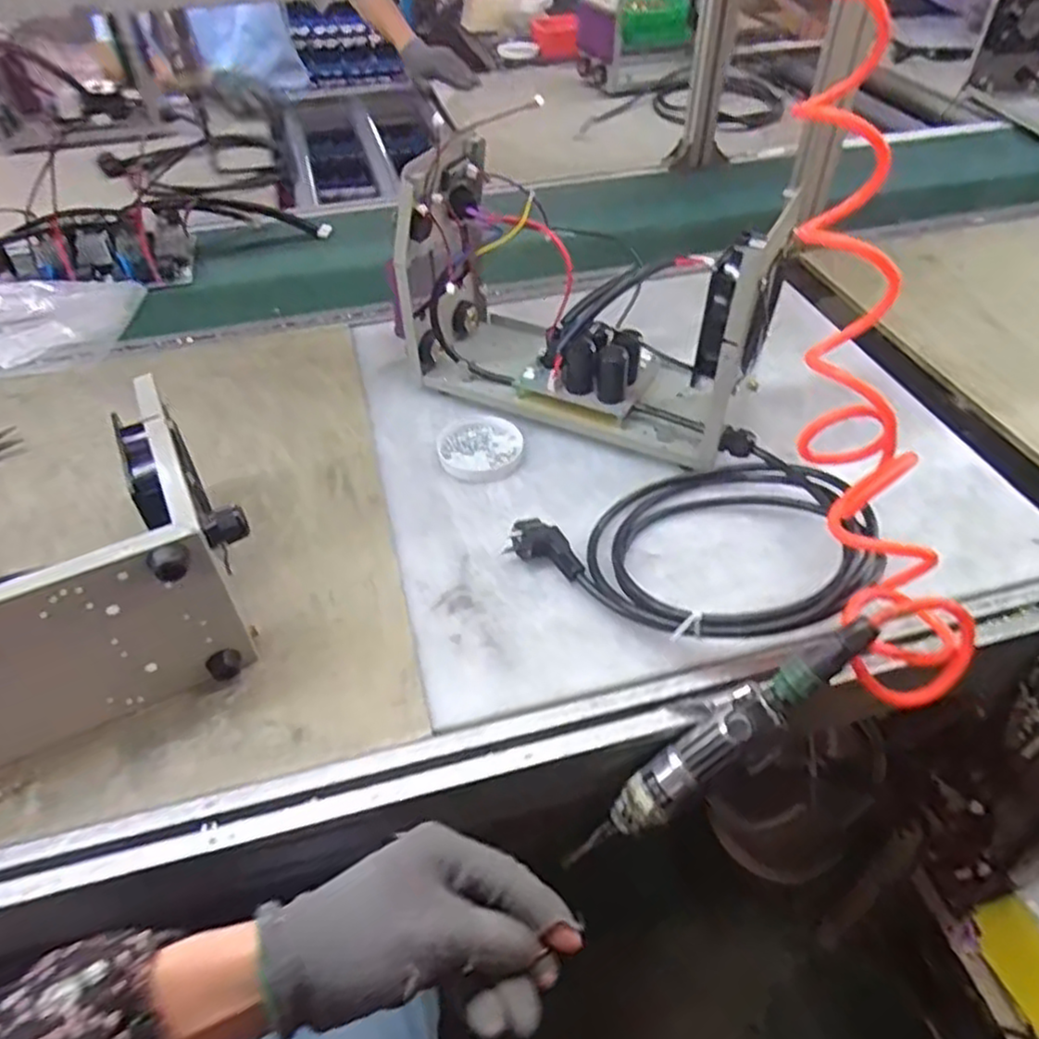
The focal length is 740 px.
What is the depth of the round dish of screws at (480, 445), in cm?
77.2
